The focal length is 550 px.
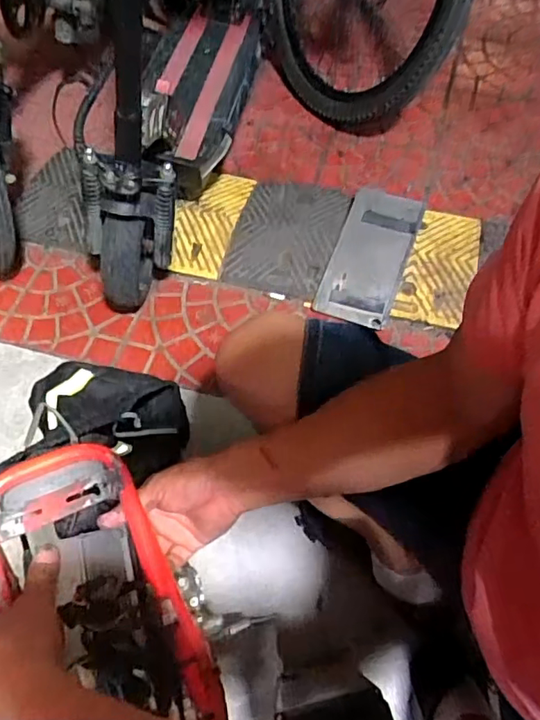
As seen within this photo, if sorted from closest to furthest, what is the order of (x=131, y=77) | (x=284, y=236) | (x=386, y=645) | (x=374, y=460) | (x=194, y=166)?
1. (x=374, y=460)
2. (x=386, y=645)
3. (x=194, y=166)
4. (x=284, y=236)
5. (x=131, y=77)

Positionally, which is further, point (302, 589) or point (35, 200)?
point (35, 200)

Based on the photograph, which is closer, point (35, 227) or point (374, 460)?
point (374, 460)

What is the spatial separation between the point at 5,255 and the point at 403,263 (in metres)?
0.747

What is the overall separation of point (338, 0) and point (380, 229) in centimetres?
58.6

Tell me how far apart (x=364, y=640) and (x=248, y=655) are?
6.83 inches

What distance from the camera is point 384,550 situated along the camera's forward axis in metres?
0.698

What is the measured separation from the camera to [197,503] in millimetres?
554

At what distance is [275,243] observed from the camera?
1161mm

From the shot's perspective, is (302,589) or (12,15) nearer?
(302,589)

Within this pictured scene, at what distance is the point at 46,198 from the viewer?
1235 mm

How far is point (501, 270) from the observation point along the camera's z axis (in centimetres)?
36.3

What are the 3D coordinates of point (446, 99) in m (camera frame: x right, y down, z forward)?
(0.452, -0.666, 1.416)

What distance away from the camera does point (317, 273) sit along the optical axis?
1131 millimetres

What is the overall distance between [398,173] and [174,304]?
63.1 centimetres

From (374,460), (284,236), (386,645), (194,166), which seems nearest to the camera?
(374,460)

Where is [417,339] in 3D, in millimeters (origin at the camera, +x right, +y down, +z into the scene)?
(281, -39, 1056)

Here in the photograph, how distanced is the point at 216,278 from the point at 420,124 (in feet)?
2.340

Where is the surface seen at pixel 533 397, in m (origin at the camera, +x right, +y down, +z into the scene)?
(0.161, 0.023, 0.339)

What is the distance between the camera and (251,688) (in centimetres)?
79.0

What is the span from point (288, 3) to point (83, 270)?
1.049m

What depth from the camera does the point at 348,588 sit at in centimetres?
85.2

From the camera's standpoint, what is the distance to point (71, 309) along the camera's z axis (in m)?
1.103
